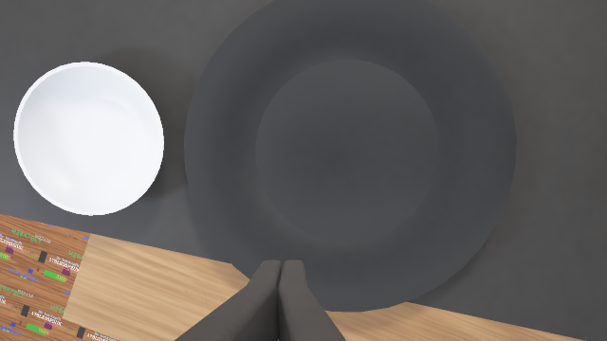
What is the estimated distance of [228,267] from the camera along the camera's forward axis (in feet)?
1.076

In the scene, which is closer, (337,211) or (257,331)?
(257,331)

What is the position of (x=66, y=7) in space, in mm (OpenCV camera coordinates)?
(-184, -127, 311)

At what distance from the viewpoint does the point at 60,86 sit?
11.93 inches

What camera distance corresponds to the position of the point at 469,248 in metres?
0.302

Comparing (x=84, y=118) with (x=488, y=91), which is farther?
(x=84, y=118)

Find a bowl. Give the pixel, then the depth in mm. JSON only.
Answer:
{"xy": [88, 138], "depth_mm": 317}

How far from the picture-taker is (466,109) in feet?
0.974

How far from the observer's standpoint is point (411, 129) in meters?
0.307

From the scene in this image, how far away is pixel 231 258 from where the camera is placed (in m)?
0.309

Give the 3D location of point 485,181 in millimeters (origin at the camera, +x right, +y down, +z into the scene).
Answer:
(136, 8, 299)

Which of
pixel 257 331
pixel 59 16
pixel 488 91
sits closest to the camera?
pixel 257 331

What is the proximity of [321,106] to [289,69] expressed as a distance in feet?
0.120

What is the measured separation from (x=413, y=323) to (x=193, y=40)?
285 mm

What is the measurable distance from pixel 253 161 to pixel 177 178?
0.064 metres

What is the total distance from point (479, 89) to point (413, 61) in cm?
5.2

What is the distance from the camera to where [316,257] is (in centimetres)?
31.5

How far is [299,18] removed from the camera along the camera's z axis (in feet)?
0.960
